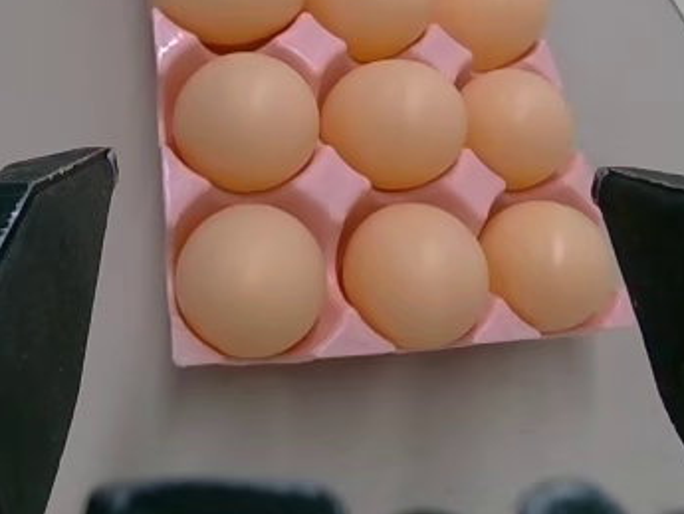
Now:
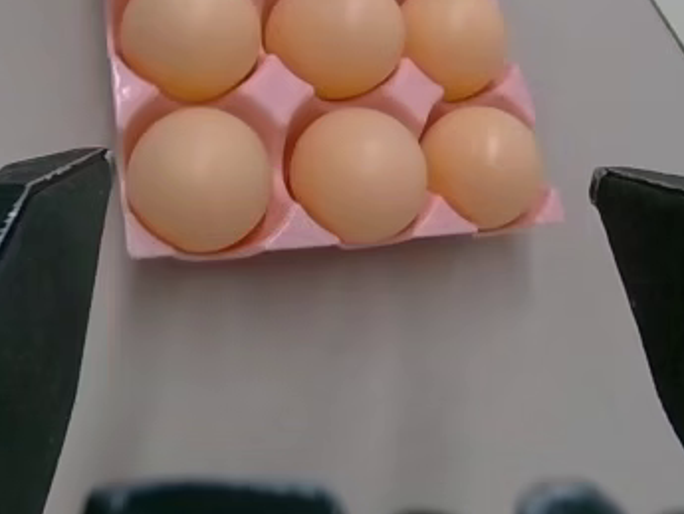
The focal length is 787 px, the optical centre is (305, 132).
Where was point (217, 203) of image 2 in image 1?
[267, 308]
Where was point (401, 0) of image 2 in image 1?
[461, 86]
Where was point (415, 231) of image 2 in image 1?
[475, 337]
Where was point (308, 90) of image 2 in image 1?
[364, 183]
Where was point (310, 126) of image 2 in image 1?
[365, 221]
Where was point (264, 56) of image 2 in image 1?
[320, 147]
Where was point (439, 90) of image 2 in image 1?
[500, 183]
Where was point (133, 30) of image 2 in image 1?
[186, 120]
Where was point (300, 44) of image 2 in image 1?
[356, 134]
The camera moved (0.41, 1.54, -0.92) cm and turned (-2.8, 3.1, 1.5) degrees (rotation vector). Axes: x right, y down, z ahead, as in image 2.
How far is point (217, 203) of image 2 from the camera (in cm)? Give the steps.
Same point in image 1: (267, 308)
Lens distortion: small
With the camera's turn undone = (267, 308) rotated by (2.8, -3.1, -1.5) degrees = (229, 270)
Shift in y = 270 - 203 = 67 px
Pixels from centre = 270 - 132 = 138 px
Depth = (focal length · move down - pixels from centre · move ahead) / shift = (787 · 1.54 - 138 · (-0.92)) / 67 = (1211.98 - (-126.96)) / 67 = 1338.94 / 67 = 20.0 cm
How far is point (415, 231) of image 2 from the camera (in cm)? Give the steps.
Same point in image 1: (475, 337)
Lens distortion: small
With the camera's turn undone = (475, 337) rotated by (2.8, -3.1, -1.5) degrees = (434, 291)
Shift in y = 291 - 231 = 60 px
Pixels from centre = 291 - 132 = 159 px
Depth = (focal length · move down - pixels from centre · move ahead) / shift = (787 · 1.54 - 159 · (-0.92)) / 60 = (1211.98 - (-146.28)) / 60 = 1358.26 / 60 = 22.6 cm
